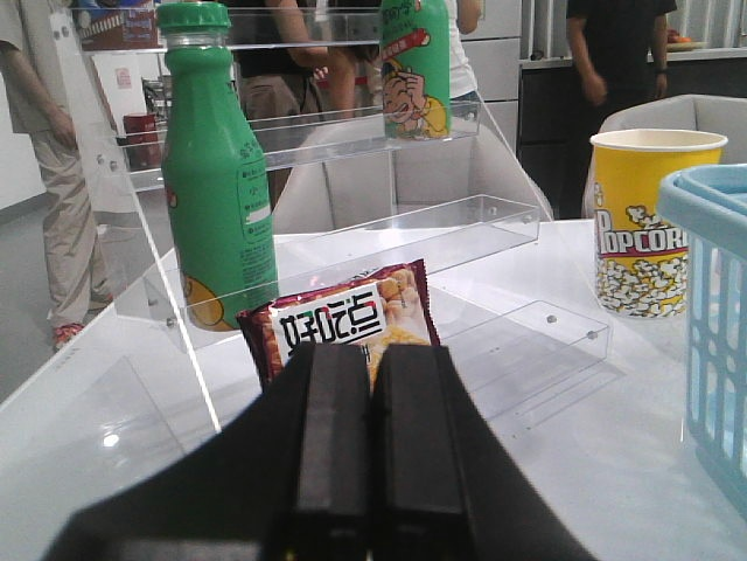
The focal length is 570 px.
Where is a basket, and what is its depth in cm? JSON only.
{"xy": [702, 198], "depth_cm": 31.8}
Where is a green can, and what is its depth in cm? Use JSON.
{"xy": [416, 49], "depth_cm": 51.5}
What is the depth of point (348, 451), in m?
0.08
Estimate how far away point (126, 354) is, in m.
0.57
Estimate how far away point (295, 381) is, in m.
0.10
